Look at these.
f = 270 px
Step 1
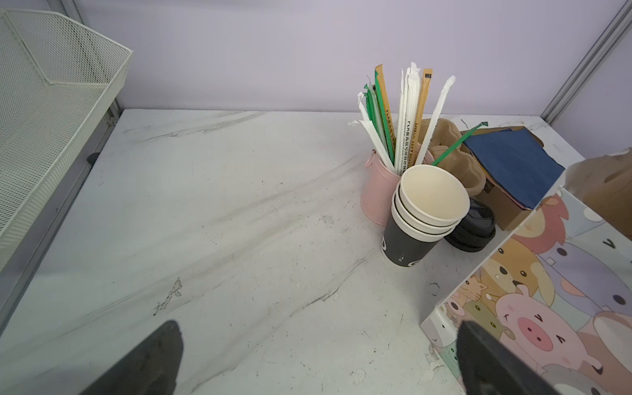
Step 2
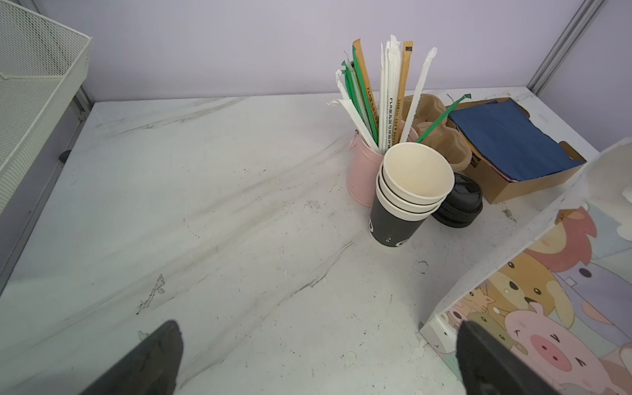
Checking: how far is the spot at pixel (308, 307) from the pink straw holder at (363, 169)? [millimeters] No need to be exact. about 202 millimeters
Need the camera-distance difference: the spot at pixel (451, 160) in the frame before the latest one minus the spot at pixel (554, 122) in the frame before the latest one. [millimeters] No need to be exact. about -280 millimeters
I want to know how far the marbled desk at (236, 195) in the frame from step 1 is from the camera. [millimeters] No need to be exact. about 492 millimeters
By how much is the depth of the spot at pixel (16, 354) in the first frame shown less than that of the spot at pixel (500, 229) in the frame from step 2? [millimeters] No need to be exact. 141 millimeters
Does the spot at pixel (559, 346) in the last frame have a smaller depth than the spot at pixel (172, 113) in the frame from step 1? yes
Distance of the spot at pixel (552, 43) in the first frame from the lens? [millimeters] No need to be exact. about 654 millimeters
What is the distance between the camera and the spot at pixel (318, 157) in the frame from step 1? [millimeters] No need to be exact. about 573 millimeters
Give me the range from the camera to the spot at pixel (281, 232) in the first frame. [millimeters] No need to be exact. about 453 millimeters
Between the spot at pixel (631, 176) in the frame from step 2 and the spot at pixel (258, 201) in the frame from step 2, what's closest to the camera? the spot at pixel (631, 176) in the frame from step 2
